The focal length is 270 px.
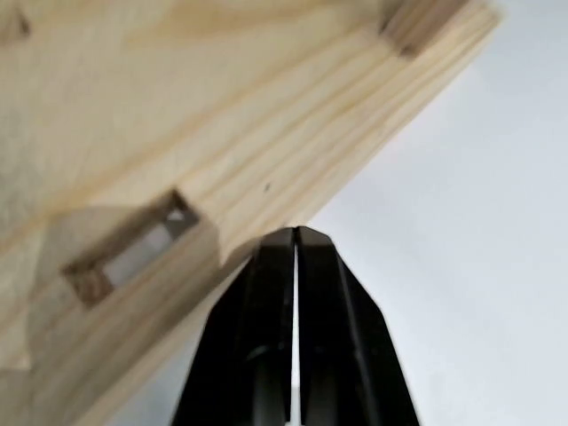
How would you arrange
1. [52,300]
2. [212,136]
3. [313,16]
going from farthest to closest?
[313,16]
[212,136]
[52,300]

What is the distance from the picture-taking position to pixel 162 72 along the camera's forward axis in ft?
0.313

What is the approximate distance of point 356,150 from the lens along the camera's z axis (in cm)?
11.2

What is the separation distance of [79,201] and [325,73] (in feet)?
0.332

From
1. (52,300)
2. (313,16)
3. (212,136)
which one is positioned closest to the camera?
(52,300)

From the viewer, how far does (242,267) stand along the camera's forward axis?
94 mm

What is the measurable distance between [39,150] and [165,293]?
56 mm

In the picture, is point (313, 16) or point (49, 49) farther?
point (313, 16)

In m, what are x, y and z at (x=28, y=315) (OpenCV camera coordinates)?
(-0.068, 0.024, 0.069)

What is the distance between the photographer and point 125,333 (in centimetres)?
7.6

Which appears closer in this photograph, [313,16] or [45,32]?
[45,32]

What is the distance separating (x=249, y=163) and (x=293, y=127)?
24mm

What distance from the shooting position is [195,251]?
0.086 m

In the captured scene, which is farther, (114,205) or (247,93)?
(247,93)

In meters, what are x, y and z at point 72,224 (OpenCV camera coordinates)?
(-0.062, 0.000, 0.077)

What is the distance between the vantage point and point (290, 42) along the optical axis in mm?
112

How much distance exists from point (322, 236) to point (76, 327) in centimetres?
7.7

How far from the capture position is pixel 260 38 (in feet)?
0.360

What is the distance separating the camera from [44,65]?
80 mm

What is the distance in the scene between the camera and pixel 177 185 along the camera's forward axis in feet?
0.292

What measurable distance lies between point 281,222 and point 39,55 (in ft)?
0.299

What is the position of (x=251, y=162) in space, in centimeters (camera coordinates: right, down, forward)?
(-1.4, -2.3, 9.8)
